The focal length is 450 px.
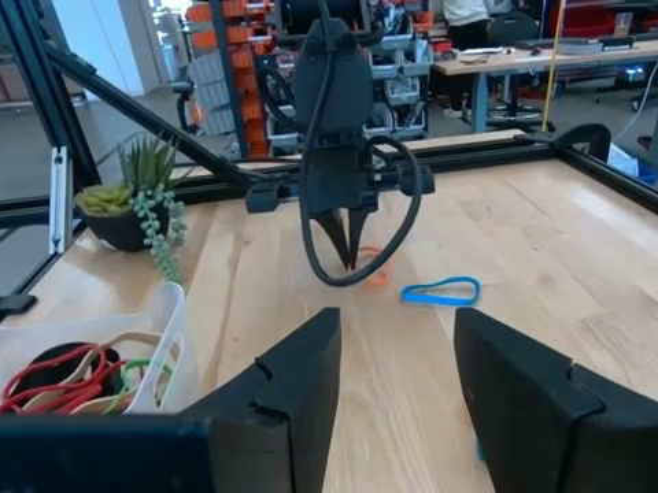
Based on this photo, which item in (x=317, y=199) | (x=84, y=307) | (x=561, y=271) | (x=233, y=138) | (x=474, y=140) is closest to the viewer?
(x=317, y=199)

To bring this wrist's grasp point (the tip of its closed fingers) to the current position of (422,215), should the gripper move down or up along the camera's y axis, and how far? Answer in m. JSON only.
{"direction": "up", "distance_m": 0.058}

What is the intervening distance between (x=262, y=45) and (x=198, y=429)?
229.2 cm

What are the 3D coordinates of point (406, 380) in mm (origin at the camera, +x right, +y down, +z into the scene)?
(57, 97, 319)

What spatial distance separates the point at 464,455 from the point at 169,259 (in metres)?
0.372

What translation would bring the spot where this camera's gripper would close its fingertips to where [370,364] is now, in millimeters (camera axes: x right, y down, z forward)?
(16, 71, 229)

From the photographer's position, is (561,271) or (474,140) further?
(474,140)

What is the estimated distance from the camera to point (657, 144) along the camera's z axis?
8.011 feet

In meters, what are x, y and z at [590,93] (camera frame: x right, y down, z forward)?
(2.367, -1.384, 3.876)

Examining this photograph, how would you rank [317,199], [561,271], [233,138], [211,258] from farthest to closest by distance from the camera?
[233,138], [211,258], [561,271], [317,199]

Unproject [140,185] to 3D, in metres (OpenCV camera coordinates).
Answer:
(-0.220, -0.071, 0.533)

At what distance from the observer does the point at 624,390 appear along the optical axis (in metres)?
0.063

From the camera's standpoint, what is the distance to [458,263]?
1.466ft

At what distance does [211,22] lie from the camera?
221.0 centimetres

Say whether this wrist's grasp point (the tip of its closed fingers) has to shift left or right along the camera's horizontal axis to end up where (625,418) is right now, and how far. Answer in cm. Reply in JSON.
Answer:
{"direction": "right", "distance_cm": 2.2}

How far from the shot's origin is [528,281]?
1.334 feet

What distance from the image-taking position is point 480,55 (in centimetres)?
229.3

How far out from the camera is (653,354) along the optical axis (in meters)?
0.309

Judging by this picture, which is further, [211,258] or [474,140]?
[474,140]

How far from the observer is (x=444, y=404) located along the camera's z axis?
11.63 inches

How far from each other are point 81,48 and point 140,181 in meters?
4.832

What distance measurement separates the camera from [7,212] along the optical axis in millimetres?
680

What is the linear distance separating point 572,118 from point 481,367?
12.860 ft

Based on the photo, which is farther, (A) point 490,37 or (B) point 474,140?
(A) point 490,37

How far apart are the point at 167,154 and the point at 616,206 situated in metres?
0.550

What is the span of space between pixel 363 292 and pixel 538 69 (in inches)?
80.35

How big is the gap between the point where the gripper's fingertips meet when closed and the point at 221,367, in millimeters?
277
